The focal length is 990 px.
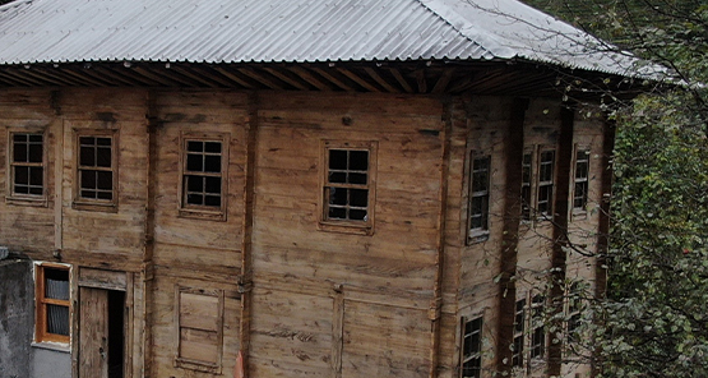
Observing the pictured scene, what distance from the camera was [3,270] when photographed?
1581 cm

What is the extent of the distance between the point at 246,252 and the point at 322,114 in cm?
231

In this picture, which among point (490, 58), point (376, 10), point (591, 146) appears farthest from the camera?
point (591, 146)

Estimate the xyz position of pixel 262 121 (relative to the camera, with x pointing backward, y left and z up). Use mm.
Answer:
(-14772, 1376, 984)

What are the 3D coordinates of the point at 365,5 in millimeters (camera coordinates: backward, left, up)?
(-14443, -115, 2557)

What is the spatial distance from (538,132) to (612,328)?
198 inches

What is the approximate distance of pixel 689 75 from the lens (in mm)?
11012

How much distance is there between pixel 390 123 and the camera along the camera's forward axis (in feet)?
46.0

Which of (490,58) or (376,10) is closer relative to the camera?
(490,58)

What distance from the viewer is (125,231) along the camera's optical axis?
15.5m

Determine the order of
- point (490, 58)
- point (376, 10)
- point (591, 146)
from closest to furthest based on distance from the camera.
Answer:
point (490, 58) → point (376, 10) → point (591, 146)

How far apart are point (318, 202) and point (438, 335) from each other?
8.29ft

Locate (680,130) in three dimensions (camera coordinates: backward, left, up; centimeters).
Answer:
(-1152, -346, 60)

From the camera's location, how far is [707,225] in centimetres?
1201

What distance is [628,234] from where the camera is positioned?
12.5 meters

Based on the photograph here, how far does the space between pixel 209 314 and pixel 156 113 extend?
3241 millimetres

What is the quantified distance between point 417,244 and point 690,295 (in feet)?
11.7

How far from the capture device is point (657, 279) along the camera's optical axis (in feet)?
38.5

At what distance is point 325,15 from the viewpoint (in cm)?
1438

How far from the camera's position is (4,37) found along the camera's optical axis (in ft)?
52.4

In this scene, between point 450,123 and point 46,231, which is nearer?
point 450,123

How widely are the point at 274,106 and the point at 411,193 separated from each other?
8.05 feet
